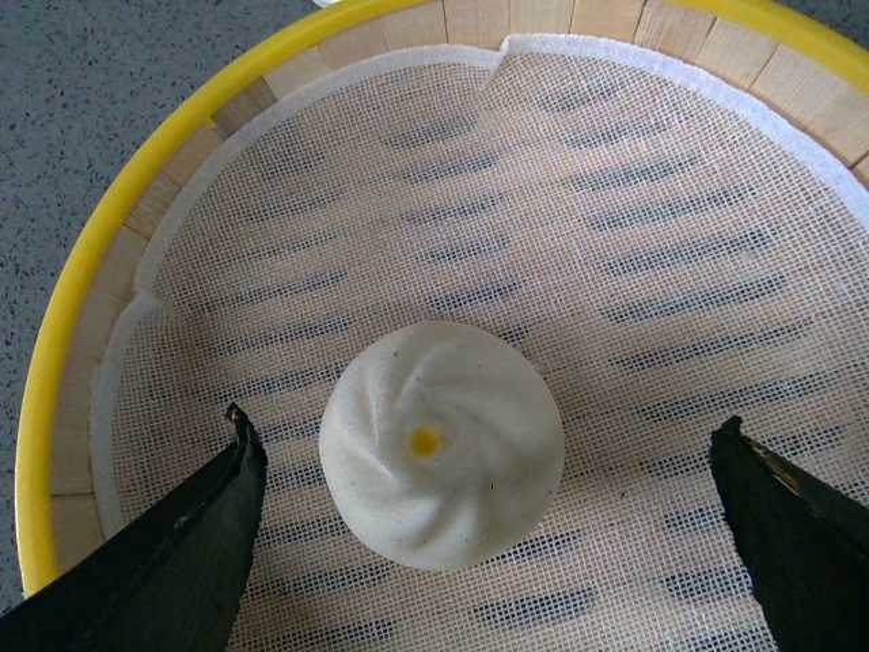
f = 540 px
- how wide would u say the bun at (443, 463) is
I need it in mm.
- Close to 55 mm.
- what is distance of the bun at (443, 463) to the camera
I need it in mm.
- Approximately 109 mm.
